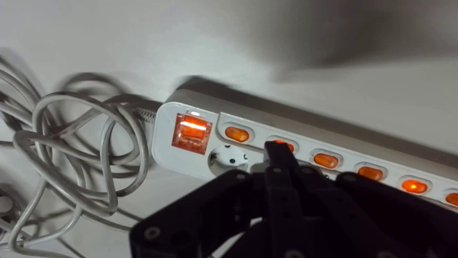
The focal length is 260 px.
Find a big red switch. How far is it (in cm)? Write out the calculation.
Position in the image: (193, 129)
Opposite edges: (174, 128), (209, 137)
Size in pixels = sqrt((209 - 174)^2 + (137 - 128)^2) = 36 px
Physical size ≈ 3.2 cm
Distance = focal length * physical size / size in pixels = 260 * 3.2 / 36 = 23.1 cm
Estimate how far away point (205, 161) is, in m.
0.252
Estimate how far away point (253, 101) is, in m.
0.260
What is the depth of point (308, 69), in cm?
24.0
